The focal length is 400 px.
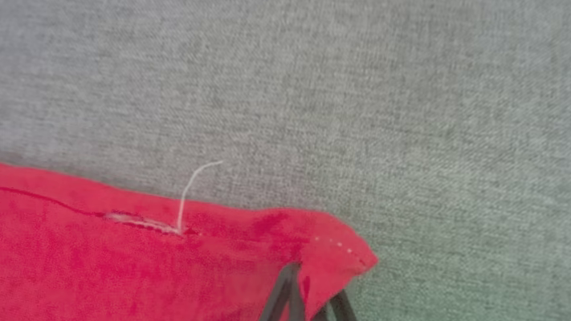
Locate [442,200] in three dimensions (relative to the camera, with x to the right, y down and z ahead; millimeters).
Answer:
(45, 12, 113)

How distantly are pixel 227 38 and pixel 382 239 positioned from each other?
0.08 m

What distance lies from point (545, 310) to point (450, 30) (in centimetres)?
8.9

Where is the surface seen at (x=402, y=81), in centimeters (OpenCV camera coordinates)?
(3.6, -2.4, 12.5)

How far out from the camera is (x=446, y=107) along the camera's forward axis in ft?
0.40

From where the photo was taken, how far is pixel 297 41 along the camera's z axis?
13.3 centimetres

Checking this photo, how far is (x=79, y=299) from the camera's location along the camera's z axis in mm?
111

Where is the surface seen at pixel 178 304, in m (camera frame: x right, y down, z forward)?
(-0.029, 0.040, 0.106)

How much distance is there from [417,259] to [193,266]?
0.06 metres

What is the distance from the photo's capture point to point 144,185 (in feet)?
0.41

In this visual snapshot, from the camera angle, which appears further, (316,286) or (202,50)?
(202,50)

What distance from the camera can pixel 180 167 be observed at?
0.406 ft

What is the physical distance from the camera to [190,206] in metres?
0.11

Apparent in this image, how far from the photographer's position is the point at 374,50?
0.13m

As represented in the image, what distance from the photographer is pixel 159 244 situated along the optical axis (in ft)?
0.37

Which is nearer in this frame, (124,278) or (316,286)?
(316,286)

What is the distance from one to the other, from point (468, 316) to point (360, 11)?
0.326 feet

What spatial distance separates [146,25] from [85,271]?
8.3 cm

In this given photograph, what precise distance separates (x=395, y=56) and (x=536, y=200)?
0.198 feet

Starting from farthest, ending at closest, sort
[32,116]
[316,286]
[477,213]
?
[32,116] → [477,213] → [316,286]

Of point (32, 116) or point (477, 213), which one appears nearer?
point (477, 213)

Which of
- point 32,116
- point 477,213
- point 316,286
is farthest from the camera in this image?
point 32,116

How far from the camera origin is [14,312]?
11.3cm
